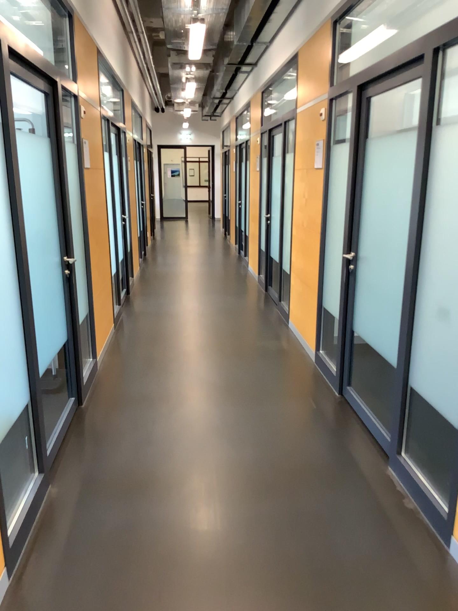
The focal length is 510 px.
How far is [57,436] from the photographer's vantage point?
2.97 m

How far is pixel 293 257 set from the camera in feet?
15.6

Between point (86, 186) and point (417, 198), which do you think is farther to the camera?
point (86, 186)

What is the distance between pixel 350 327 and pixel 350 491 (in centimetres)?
126

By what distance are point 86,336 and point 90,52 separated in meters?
2.25

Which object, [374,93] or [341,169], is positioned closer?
[374,93]

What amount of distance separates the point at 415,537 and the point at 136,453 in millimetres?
1499

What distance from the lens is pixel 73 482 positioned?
8.49 ft

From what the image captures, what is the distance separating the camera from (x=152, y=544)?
2.16 metres

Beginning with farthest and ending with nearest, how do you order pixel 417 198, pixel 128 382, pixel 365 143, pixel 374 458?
pixel 128 382, pixel 365 143, pixel 374 458, pixel 417 198

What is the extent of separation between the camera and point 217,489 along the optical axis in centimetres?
255

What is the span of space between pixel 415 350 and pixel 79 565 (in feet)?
5.81

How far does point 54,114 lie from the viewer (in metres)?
2.92

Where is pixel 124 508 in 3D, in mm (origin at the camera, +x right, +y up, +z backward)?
(-493, -992, -2395)

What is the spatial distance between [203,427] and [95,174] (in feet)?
7.18

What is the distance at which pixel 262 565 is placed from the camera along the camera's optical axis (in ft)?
6.72

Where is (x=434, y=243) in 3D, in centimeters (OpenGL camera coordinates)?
(93, 25, -229)

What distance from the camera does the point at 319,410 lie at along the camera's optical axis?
3.39m

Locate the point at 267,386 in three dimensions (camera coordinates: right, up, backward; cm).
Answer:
(29, -66, -378)

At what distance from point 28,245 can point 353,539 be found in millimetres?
3135

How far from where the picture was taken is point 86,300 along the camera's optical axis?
3994 millimetres

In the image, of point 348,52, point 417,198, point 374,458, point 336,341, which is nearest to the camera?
point 417,198

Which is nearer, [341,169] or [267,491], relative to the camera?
[267,491]
